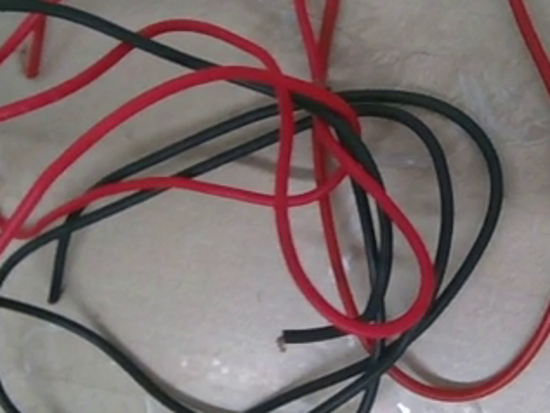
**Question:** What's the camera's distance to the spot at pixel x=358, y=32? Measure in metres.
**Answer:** ~0.176 metres

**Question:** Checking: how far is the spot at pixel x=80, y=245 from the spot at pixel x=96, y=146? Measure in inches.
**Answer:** ~1.2 inches

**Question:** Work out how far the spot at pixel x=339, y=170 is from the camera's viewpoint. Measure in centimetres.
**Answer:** ~17.5 centimetres

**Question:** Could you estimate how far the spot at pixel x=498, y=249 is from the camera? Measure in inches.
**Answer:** ~6.6 inches

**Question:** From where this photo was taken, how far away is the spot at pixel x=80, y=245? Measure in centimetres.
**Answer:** ~21.9 centimetres

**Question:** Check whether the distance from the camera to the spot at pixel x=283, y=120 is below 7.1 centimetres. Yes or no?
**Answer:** No

